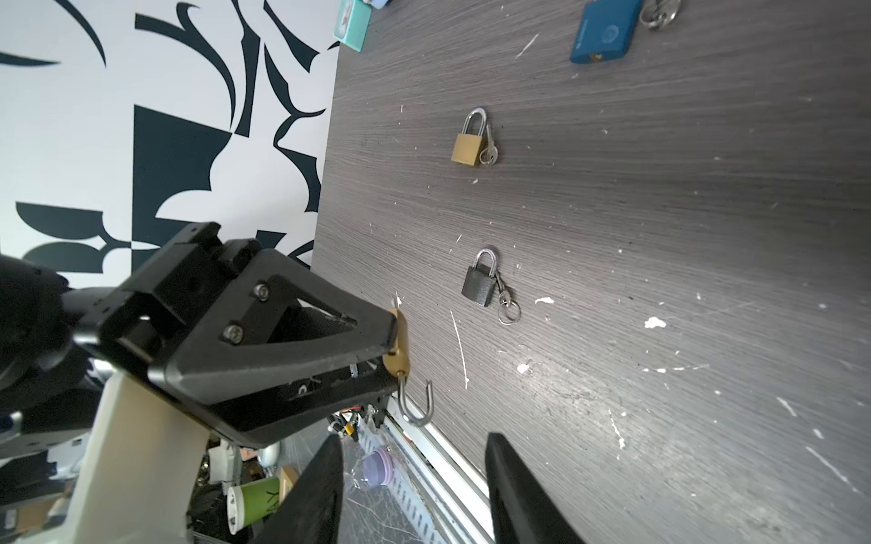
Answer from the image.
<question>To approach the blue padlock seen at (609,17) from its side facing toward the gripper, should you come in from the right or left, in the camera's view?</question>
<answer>left</answer>
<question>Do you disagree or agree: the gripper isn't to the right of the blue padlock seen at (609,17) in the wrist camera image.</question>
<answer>agree</answer>
